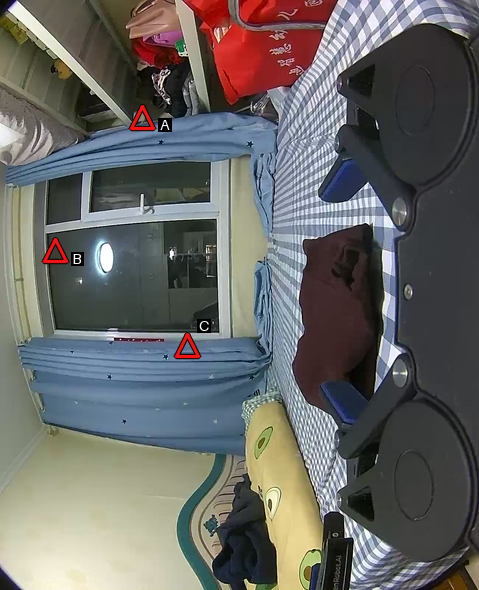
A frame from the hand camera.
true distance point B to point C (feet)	4.2
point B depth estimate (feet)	5.5
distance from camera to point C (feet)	5.3
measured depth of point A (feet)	4.6
